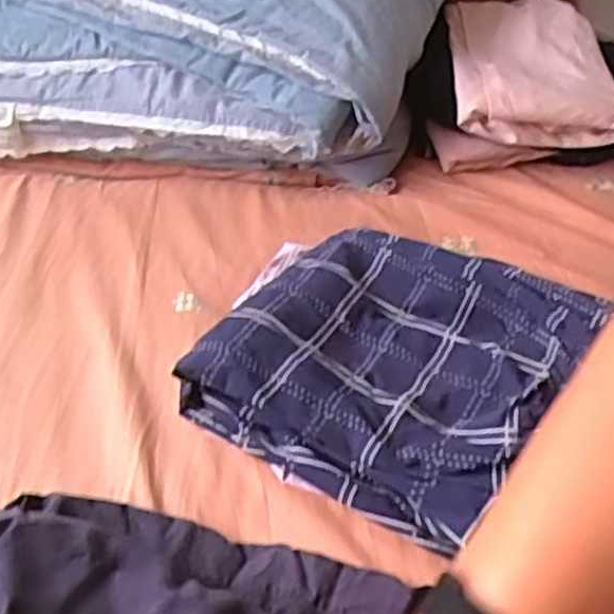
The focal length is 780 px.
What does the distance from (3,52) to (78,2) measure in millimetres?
95

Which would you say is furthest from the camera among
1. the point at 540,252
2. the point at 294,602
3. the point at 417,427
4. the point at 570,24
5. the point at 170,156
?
the point at 570,24

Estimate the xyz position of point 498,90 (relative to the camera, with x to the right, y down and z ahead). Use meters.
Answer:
(0.197, -0.223, 0.795)

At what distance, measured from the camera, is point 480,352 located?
58.3 centimetres

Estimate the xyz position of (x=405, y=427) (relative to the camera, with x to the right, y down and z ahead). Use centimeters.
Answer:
(6.4, 7.8, 52.6)

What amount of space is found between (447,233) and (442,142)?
11.7 cm

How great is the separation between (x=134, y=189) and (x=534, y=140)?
0.42 metres

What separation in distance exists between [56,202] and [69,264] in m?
0.11

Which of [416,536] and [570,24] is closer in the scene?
[416,536]

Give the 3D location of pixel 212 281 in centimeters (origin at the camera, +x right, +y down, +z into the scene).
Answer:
(-8.4, -2.3, 69.2)

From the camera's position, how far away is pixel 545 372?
1.839ft

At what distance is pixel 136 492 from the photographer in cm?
50.2

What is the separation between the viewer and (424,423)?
0.53 m

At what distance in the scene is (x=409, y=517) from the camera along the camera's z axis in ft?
1.57

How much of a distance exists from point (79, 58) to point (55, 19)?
2.10 inches

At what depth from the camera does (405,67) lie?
0.81 meters

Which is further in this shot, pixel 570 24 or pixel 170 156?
pixel 570 24

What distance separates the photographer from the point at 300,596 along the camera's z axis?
445 mm

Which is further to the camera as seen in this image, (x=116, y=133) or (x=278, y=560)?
(x=116, y=133)

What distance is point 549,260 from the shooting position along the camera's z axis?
27.87 inches

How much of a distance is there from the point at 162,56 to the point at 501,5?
18.14 inches

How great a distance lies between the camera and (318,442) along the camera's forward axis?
1.676 feet

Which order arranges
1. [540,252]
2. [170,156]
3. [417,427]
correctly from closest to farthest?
[417,427], [540,252], [170,156]
